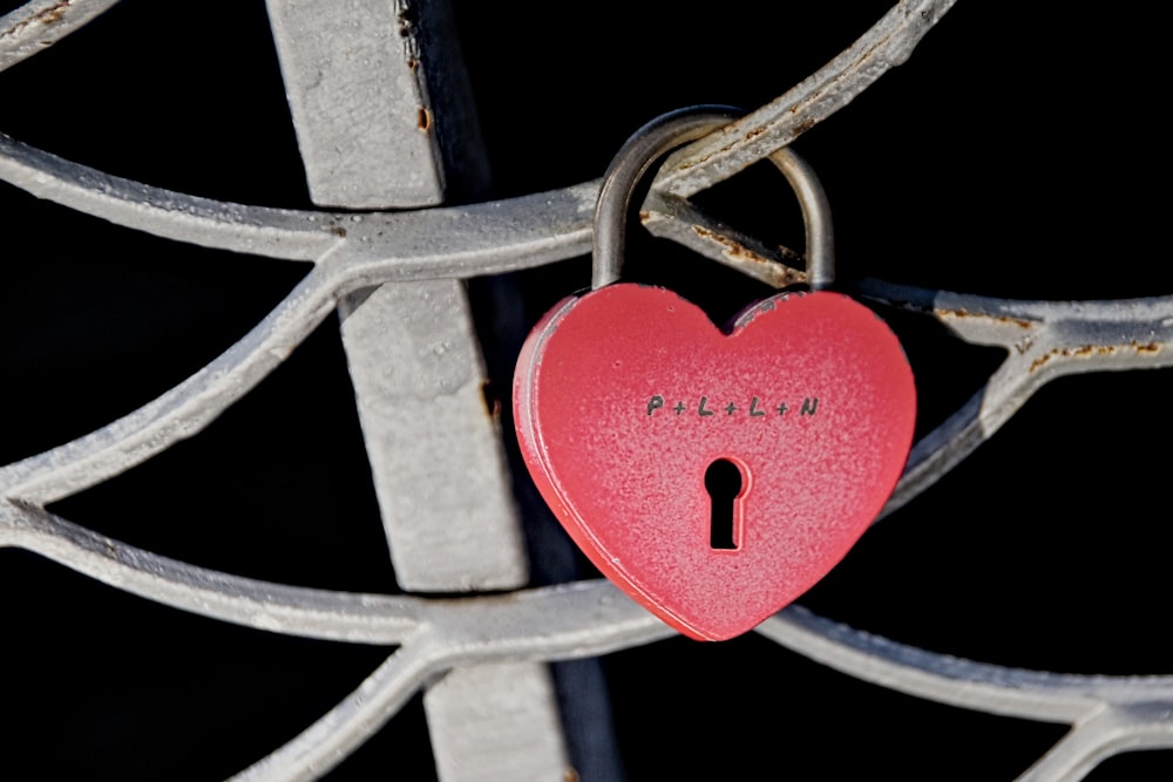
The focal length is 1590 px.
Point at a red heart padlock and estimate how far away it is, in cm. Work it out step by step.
Location: (704, 417)
Edge pixels: (517, 372), (890, 491)
Size in the image = sqrt((890 - 517)**2 + (491 - 372)**2) = 392 px
Actual size ~ 4.4 cm
Depth = focal length * actual size / size in the image = 1590 * 4.4 / 392 = 17.8 cm
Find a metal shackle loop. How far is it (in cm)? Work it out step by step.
Location: (680, 136)
Edge pixels: (603, 181), (828, 204)
Size in the image = sqrt((828 - 603)**2 + (204 - 181)**2) = 226 px
Actual size ~ 2.5 cm
Depth = focal length * actual size / size in the image = 1590 * 2.5 / 226 = 17.6 cm
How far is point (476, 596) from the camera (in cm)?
20.7
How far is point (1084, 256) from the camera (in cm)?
24.6
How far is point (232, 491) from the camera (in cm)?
26.3
